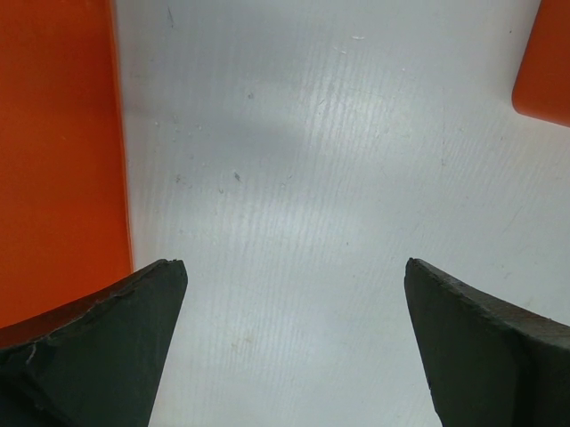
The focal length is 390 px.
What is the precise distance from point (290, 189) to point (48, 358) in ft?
0.58

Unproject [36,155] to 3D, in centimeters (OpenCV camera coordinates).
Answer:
(-13.2, -3.1, 20.9)

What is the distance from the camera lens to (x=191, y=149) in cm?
22.0

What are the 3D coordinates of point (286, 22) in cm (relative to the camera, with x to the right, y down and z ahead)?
(0.1, -9.8, 19.9)

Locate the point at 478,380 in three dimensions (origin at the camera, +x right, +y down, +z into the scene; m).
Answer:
(0.045, 0.039, 0.087)

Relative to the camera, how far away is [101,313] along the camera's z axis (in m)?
0.09

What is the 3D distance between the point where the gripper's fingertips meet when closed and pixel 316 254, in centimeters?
11.3

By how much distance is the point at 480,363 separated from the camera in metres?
0.09

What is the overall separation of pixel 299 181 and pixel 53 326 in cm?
17.0

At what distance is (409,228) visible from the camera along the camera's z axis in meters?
0.26

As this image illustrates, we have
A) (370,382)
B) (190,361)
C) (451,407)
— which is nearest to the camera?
(451,407)

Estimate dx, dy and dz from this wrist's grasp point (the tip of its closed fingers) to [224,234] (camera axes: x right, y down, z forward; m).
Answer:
(-0.040, -0.007, 0.095)

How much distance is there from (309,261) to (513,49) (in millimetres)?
178

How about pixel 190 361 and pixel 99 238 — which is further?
pixel 190 361

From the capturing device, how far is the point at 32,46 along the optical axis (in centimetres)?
18.8

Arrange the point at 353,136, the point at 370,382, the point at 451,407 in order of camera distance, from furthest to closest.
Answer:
the point at 370,382 → the point at 353,136 → the point at 451,407

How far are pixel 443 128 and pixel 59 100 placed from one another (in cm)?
21.5

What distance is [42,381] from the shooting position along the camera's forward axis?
0.227ft

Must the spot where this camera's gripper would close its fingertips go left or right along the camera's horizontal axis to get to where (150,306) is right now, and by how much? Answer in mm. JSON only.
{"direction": "left", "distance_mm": 44}

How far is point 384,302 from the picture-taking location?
28.6 centimetres

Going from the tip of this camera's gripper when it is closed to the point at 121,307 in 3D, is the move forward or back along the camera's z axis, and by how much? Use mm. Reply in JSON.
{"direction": "back", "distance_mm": 50}

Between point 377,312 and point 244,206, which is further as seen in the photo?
point 377,312

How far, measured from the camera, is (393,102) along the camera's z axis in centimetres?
22.4

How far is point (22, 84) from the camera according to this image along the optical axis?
194 millimetres

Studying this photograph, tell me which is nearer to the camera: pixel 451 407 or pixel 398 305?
pixel 451 407

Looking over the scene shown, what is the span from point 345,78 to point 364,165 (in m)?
0.05

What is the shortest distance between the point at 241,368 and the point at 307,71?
0.22 m
